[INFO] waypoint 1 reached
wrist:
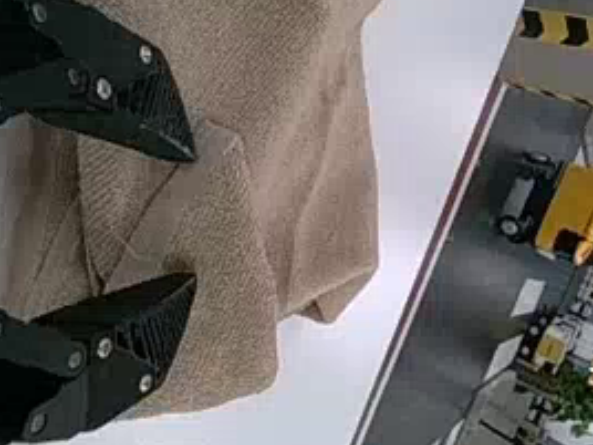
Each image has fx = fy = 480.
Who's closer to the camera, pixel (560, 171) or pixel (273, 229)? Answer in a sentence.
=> Comparing pixel (560, 171) with pixel (273, 229), the nearer to the camera is pixel (273, 229).
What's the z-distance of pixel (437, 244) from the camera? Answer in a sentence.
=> From where the picture was taken, pixel (437, 244) is about 9.6 feet away.
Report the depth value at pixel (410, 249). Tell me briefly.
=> The z-distance from the camera to pixel (410, 249) is 1.6 feet.
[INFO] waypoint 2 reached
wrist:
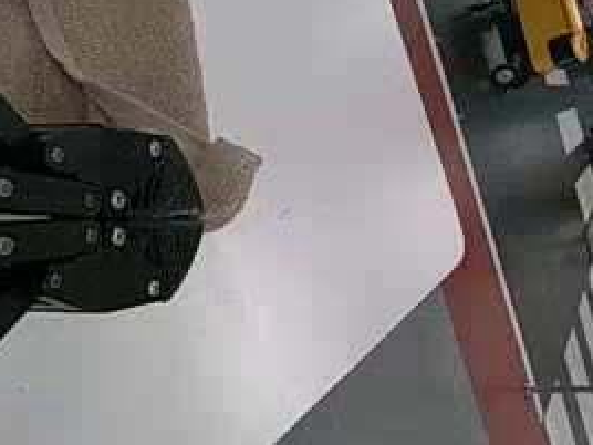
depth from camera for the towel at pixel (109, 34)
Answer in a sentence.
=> Relative to the camera, the towel at pixel (109, 34) sits at a depth of 0.9 feet.
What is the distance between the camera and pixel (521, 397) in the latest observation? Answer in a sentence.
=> Pixel (521, 397) in the latest observation lies at roughly 9.3 feet from the camera.
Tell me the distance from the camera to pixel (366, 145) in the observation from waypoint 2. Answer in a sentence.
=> The range from the camera to pixel (366, 145) in the observation from waypoint 2 is 1.6 feet.
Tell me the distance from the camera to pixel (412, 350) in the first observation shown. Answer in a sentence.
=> Pixel (412, 350) in the first observation shown is at a depth of 10.9 feet.
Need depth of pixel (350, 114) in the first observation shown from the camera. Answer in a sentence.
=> The estimated depth of pixel (350, 114) in the first observation shown from the camera is 1.1 feet.
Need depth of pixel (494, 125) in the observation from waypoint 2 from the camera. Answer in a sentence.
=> Pixel (494, 125) in the observation from waypoint 2 sits 11.9 feet from the camera.
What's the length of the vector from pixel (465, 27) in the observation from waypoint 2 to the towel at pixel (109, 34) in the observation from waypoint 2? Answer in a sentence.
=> The distance from pixel (465, 27) in the observation from waypoint 2 to the towel at pixel (109, 34) in the observation from waypoint 2 is 12.8 feet.
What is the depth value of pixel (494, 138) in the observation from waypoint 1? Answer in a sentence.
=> Pixel (494, 138) in the observation from waypoint 1 has a depth from the camera of 10.2 feet.
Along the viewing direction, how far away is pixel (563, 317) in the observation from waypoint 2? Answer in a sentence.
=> The range from the camera to pixel (563, 317) in the observation from waypoint 2 is 13.1 feet.
